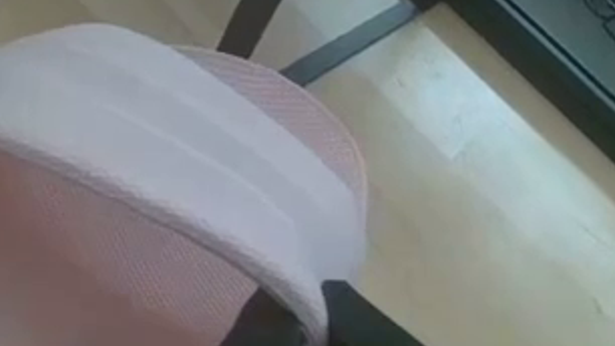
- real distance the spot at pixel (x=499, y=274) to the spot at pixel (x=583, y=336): 0.04 m
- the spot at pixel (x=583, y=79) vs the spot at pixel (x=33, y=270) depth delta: 0.21 m
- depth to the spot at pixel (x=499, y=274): 0.27 m
